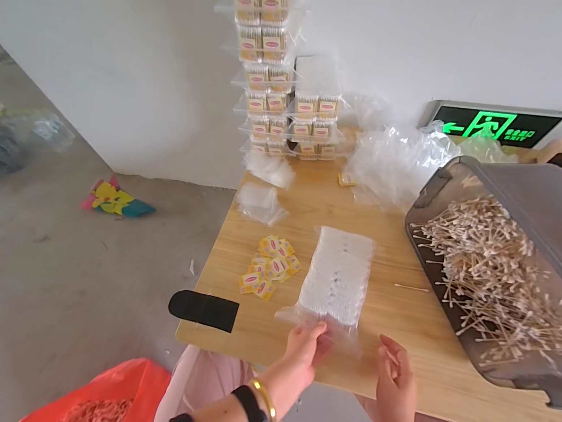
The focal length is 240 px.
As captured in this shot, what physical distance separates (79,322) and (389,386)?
50.24 inches

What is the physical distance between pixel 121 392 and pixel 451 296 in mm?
908

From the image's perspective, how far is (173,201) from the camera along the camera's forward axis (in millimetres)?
1322

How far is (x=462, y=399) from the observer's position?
0.44 meters

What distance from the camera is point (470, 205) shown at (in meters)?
0.56

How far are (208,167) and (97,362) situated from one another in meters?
1.07

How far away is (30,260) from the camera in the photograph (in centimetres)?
119.7

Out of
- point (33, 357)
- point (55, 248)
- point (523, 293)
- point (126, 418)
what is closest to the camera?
point (523, 293)

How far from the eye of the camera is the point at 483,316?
0.49m

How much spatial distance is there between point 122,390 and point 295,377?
631mm

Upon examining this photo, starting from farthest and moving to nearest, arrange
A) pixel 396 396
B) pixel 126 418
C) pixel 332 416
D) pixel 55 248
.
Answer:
1. pixel 55 248
2. pixel 332 416
3. pixel 126 418
4. pixel 396 396

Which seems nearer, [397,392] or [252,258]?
[397,392]

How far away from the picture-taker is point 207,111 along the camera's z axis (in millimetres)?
1388

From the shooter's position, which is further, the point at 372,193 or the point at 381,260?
the point at 372,193

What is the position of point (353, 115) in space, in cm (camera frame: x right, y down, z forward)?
(22.6, -29.7, 75.6)

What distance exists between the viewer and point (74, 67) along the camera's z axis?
1.08 meters

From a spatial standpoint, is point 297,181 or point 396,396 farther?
point 297,181

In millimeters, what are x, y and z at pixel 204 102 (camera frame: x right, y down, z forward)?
(-428, -611, 1369)

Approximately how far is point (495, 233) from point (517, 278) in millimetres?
93

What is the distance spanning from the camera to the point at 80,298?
1.09 meters

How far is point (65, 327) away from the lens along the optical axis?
41.25 inches

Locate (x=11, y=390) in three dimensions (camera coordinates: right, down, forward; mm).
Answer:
(-1183, 785, 1067)

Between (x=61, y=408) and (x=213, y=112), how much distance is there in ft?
4.37
